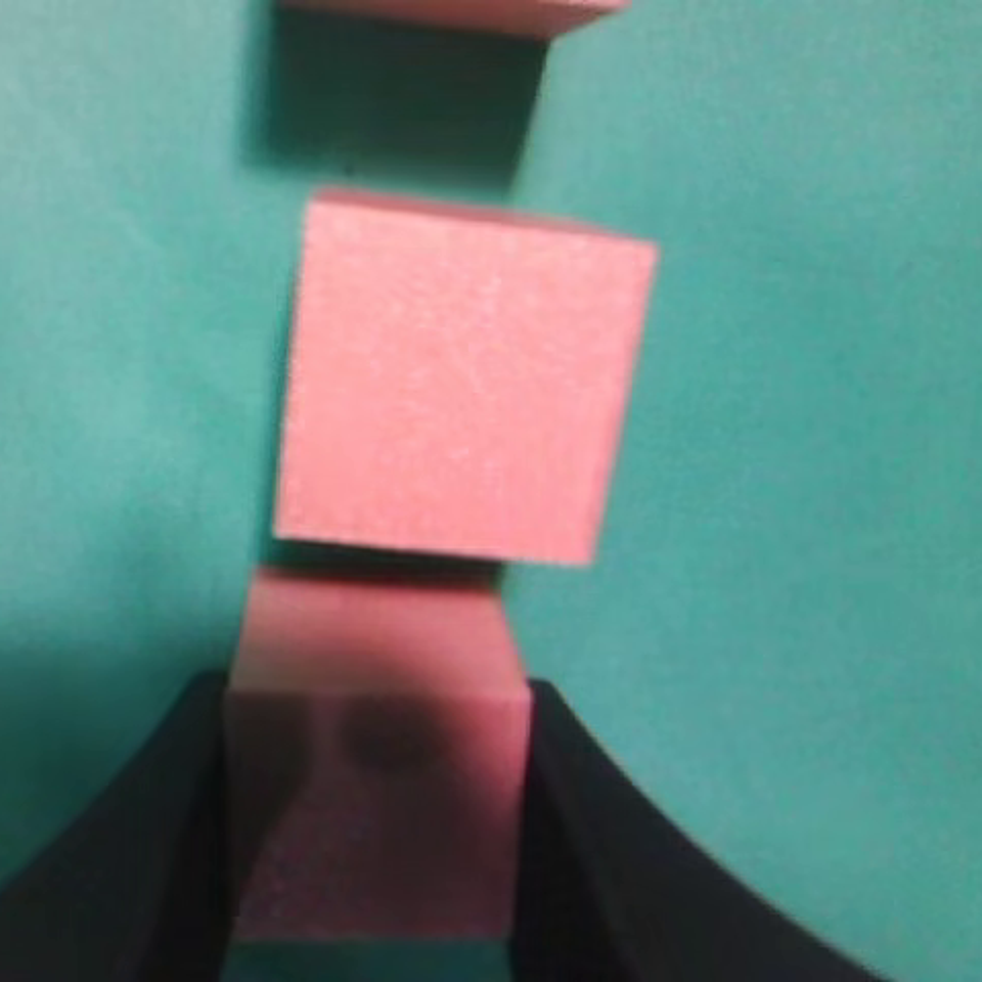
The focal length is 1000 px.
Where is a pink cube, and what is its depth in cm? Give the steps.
Location: (467, 336)
Endpoints: (292, 361), (627, 401)
Apparent size = √((627 − 292)² + (401 − 361)²) = 337 px
Real size ≈ 3.1 cm
Depth = focal length × real size / apparent size = 1000 × 3.1 / 337 = 9.2 cm
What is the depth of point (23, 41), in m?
0.106
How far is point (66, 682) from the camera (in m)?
0.128
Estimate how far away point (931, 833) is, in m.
0.143
